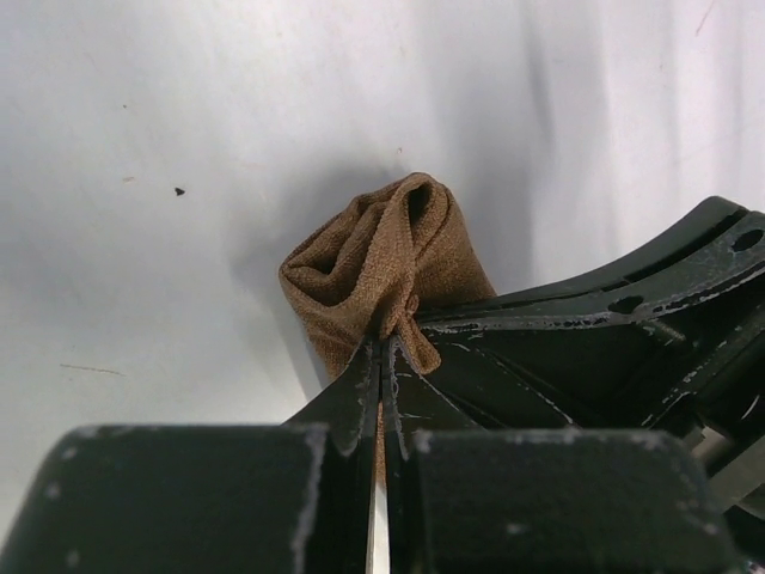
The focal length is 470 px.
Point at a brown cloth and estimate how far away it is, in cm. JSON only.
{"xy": [395, 254], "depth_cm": 13.3}
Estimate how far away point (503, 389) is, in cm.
14.7
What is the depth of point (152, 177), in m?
0.128
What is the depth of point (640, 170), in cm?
25.4
